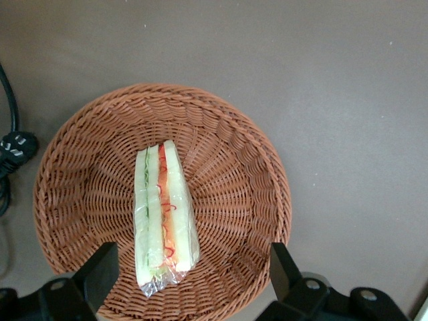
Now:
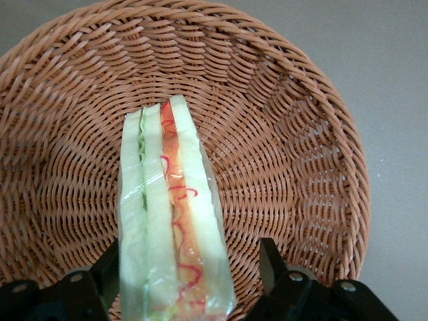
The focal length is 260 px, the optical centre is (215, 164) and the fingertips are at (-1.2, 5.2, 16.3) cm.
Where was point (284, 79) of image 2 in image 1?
[235, 131]
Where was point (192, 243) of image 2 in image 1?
[170, 236]
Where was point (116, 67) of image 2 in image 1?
[129, 120]
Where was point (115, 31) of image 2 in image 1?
[128, 104]
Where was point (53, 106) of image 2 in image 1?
[91, 147]
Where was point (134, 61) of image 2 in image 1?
[141, 116]
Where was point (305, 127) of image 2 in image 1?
[252, 158]
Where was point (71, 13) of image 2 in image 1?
[102, 97]
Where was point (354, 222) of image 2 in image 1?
[279, 220]
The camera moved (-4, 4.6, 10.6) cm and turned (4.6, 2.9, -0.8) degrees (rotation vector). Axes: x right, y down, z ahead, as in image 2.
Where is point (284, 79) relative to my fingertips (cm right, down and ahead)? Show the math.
Same point in image 1: (235, 131)
Lens distortion: small
Without the rotation = (235, 131) rotated by (-4.6, -2.9, 0.8) degrees = (222, 152)
Shift in y = 152 − 79 = 73 px
Pixels from centre = 152 − 164 = -12 px
Depth = (focal length × move down − pixels from centre × move ahead) ÷ shift = (260 × 4.6 − (-12) × 10.6) ÷ 73 = (1196 − (-127.2)) ÷ 73 = 1323.2 ÷ 73 = 18.1 cm
Right of the camera = (x − centre x) × depth ÷ focal length = (284 − 215) × 18.1 ÷ 260 = 4.8 cm
Down from the camera = (y − centre y) × depth ÷ focal length = (79 − 164) × 18.1 ÷ 260 = -5.9 cm
Offset = (right, down, depth) − fingertips = (4.8, -5.9, 18.1) − (-1.2, 5.2, 16.3) = (6.0, -11.1, 1.8) cm
Between the fingers? no
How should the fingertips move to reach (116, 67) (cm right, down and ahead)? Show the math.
Same point in image 1: (129, 120)
Lens distortion: small
Without the rotation = (129, 120) rotated by (-4.6, -2.9, 0.8) degrees = (116, 139)
Shift in y = 139 − 67 = 72 px
Pixels from centre = 139 − 164 = -25 px
Depth = (focal length × move down − pixels from centre × move ahead) ÷ shift = (260 × 4.6 − (-25) × 10.6) ÷ 72 = (1196 − (-265)) ÷ 72 = 1461 ÷ 72 = 20.3 cm
Right of the camera = (x − centre x) × depth ÷ focal length = (116 − 215) × 20.3 ÷ 260 = -7.7 cm
Down from the camera = (y − centre y) × depth ÷ focal length = (67 − 164) × 20.3 ÷ 260 = -7.6 cm
Offset = (right, down, depth) − fingertips = (-7.7, -7.6, 20.3) − (-1.2, 5.2, 16.3) = (-6.5, -12.8, 4.0) cm
Between the fingers? no
